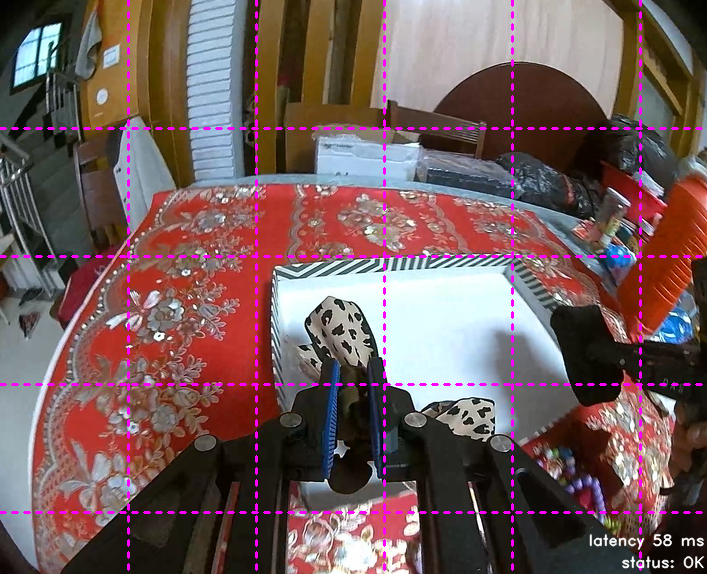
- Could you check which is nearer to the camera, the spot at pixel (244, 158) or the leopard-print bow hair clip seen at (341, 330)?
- the leopard-print bow hair clip seen at (341, 330)
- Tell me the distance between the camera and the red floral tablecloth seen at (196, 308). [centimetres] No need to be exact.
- approximately 28 cm
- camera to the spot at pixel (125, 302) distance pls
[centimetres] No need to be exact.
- approximately 26 cm
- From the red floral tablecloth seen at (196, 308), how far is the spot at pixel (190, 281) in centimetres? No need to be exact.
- approximately 5 cm
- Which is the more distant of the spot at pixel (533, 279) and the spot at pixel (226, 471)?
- the spot at pixel (533, 279)
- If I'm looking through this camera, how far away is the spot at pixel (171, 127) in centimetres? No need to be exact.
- approximately 77 cm
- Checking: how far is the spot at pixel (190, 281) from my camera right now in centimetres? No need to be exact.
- approximately 30 cm
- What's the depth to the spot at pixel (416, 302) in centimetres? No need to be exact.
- approximately 31 cm
